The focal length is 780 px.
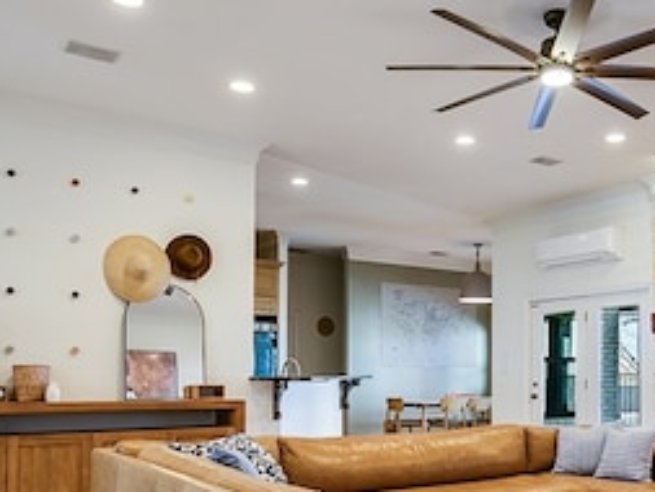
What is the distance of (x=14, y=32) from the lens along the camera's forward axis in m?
5.09

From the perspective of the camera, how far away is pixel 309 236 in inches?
437

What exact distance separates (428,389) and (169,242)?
21.4 ft

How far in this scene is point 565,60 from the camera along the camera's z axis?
12.5 feet

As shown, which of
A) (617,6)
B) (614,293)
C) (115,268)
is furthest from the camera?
(614,293)

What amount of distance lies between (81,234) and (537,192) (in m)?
4.40

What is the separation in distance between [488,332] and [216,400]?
7.62 m

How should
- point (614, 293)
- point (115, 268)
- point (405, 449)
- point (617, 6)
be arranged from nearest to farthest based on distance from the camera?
point (617, 6) → point (405, 449) → point (115, 268) → point (614, 293)

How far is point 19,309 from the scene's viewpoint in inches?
238

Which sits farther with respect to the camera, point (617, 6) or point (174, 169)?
point (174, 169)

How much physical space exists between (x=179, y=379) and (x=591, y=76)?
3.94m

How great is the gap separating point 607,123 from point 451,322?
7000 millimetres

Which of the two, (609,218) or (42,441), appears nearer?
(42,441)

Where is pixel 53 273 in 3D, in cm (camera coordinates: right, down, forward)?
(-194, 24, 617)

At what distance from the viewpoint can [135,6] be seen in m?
4.59

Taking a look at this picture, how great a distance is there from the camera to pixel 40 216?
6195 mm

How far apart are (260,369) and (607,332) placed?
4.63 m

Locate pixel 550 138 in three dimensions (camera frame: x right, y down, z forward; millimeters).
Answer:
(1823, -865, 6329)

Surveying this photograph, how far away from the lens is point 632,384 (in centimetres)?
731

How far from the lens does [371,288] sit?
38.9ft

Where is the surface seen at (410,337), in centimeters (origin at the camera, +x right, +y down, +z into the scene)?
(131, 144, 1206)

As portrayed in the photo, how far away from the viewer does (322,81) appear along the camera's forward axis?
17.8 feet
